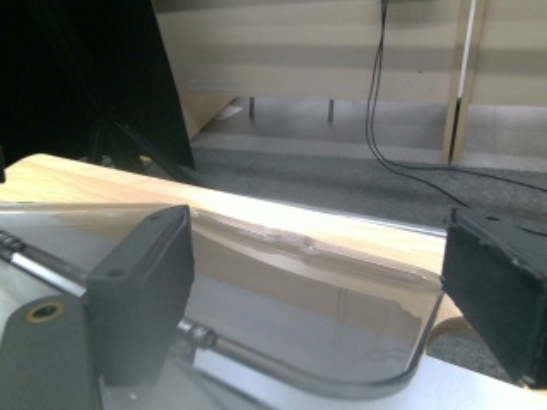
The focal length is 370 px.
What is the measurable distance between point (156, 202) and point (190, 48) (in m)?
1.285

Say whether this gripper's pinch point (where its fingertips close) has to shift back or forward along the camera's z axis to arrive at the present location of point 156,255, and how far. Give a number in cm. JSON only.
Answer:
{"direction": "back", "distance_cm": 3.4}

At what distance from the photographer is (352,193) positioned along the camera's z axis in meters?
1.316

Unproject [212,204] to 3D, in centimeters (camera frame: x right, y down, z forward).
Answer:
(-5.6, -0.1, 35.0)

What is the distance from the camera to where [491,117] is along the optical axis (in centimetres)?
148.9

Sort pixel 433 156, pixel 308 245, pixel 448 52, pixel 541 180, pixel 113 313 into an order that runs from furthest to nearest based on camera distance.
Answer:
pixel 433 156
pixel 541 180
pixel 448 52
pixel 308 245
pixel 113 313

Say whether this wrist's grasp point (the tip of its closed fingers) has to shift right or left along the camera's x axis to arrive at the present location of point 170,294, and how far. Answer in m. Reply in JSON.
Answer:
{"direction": "left", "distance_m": 0.035}

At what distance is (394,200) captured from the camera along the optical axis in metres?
1.250

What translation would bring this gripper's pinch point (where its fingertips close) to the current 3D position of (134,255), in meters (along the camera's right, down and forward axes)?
(-0.040, 0.004, -0.037)

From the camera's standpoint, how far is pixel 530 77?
41.09 inches

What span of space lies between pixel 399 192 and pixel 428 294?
43.30 inches

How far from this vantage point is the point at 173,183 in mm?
387

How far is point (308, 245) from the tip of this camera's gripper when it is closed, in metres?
0.178

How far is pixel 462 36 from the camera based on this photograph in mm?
1045

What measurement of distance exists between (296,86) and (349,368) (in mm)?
1305

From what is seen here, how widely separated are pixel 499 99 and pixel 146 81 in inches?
44.48

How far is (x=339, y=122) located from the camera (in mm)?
1700

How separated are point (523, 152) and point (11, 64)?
1.719 metres

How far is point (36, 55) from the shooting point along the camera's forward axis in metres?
1.175

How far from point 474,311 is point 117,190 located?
1.227ft

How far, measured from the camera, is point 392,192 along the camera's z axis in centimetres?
128.5

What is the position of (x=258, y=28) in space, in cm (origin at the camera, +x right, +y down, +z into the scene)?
(-4.9, -61.5, 128.7)

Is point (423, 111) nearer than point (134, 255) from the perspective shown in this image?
No

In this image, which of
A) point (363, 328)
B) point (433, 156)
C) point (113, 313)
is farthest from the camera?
point (433, 156)

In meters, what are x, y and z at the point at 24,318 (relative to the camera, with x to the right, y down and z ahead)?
(-0.041, 0.019, 0.062)

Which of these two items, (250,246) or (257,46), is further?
(257,46)

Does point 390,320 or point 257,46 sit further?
point 257,46
